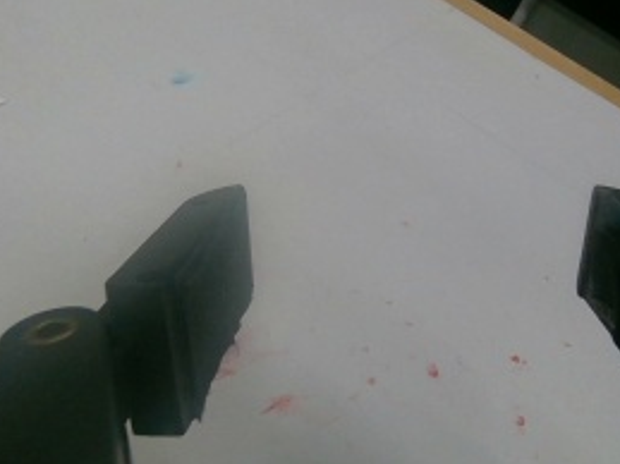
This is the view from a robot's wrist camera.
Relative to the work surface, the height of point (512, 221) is 0 mm.
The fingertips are 84 mm off the work surface.
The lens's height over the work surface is 161 mm.
